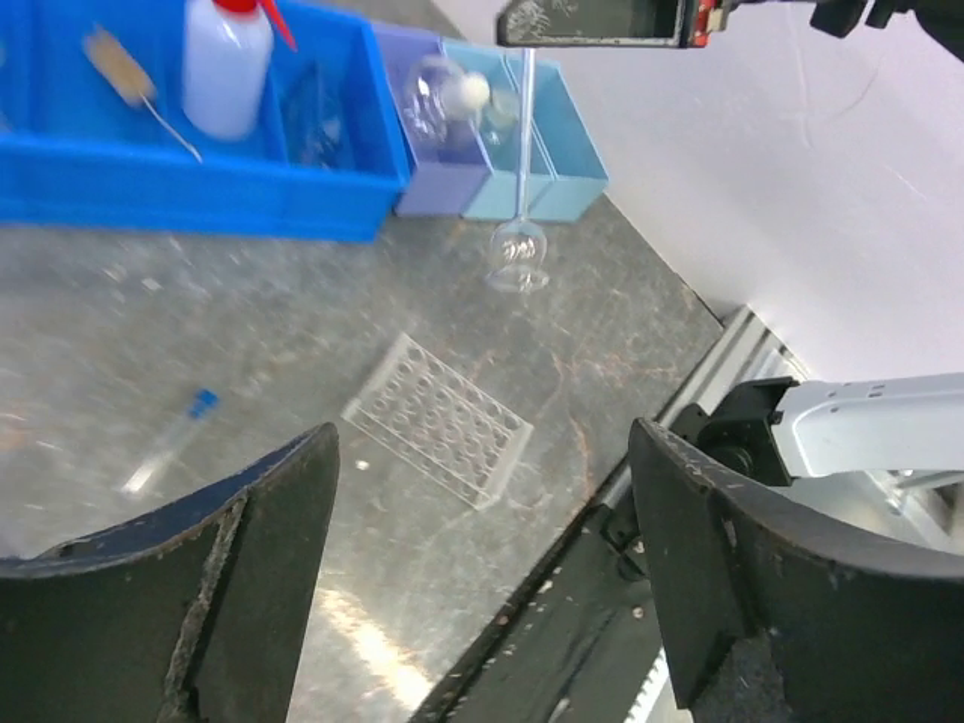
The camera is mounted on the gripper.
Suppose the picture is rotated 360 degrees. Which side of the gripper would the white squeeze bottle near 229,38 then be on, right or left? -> Left
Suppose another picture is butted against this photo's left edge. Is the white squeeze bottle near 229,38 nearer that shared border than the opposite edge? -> Yes
